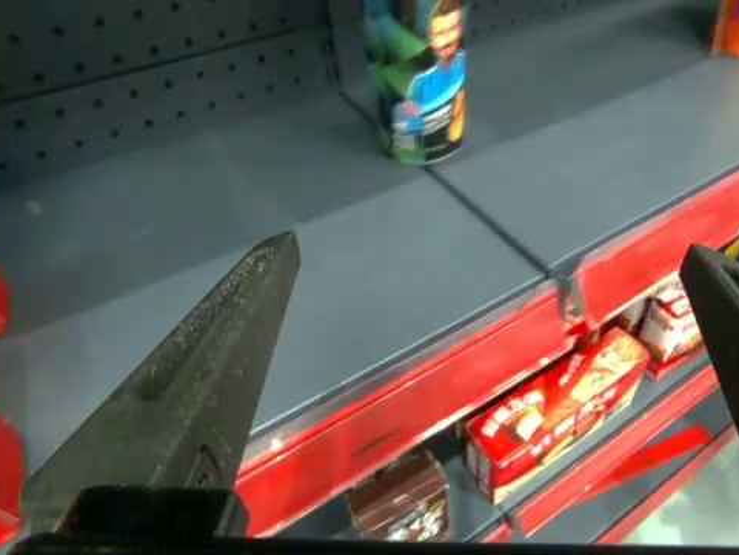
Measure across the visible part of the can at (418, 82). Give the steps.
Physical size ≈ 6.2 cm
Edge pixels: (371, 82), (464, 82)
Apparent size = 464 − 371 = 93 px
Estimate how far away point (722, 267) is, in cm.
11.2
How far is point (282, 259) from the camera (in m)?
0.118
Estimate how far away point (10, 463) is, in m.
0.221
